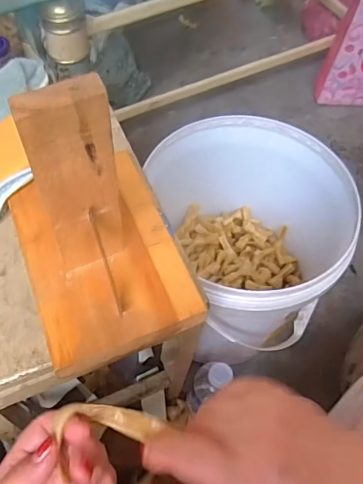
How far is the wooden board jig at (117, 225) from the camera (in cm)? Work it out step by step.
Endpoints: (27, 92), (135, 351)
Real size ≈ 21.9 cm
Size in the image = √((135 - 27)² + (351 - 92)²) = 281 px
Focal length ≈ 460 px
Distance from the camera = focal length · real size / size in the image = 460 · 21.9 / 281 = 35.9 cm
